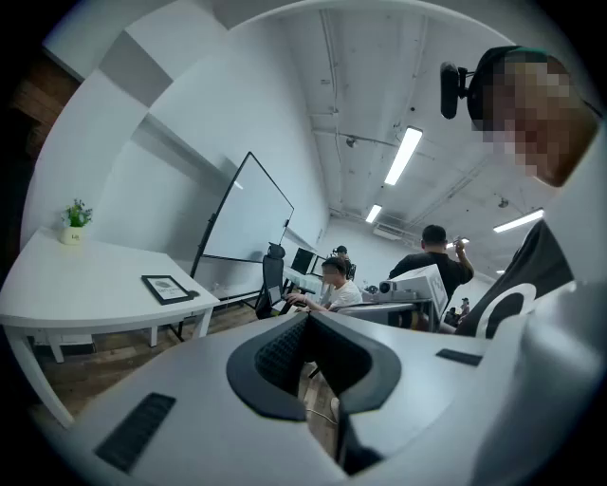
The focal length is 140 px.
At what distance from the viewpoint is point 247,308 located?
2.043 metres

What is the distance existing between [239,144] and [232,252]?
3.217ft

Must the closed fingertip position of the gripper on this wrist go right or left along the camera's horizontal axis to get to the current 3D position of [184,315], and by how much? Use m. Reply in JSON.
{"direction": "left", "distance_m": 0.483}

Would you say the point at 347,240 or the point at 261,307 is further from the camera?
the point at 347,240

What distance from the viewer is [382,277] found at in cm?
491.4

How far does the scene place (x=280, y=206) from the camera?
69.88 inches

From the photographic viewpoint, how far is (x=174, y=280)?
51.6 centimetres

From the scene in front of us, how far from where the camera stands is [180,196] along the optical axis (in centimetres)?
86.9

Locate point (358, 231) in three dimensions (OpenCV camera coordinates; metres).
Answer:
(2.038, -0.429, 5.368)

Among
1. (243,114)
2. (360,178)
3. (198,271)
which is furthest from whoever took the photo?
(360,178)

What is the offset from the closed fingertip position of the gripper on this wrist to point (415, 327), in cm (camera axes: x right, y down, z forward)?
(13.2, 5.6, 2.9)

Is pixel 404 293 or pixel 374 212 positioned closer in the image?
pixel 404 293

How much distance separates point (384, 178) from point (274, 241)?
2802 millimetres

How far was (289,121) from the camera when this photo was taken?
1.514m

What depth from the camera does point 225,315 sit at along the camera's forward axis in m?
1.596

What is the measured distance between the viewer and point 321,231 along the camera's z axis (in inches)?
197.66

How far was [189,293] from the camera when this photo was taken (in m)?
0.498

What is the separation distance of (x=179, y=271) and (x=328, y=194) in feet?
13.757

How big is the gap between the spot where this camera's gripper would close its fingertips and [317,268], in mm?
3275

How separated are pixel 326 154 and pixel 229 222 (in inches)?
97.66

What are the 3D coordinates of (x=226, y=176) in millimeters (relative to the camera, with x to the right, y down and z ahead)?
(-669, -558, 1054)

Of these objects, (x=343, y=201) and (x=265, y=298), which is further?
(x=343, y=201)

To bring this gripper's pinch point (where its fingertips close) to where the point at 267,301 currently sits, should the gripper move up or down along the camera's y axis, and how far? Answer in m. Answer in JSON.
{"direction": "down", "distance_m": 0.583}

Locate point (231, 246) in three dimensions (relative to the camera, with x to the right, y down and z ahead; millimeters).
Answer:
(-664, 38, 1206)

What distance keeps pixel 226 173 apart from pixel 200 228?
54.7 cm

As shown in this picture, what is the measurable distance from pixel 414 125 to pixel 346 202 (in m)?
3.259

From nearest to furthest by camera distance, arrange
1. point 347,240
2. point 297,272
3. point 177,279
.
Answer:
point 177,279, point 297,272, point 347,240
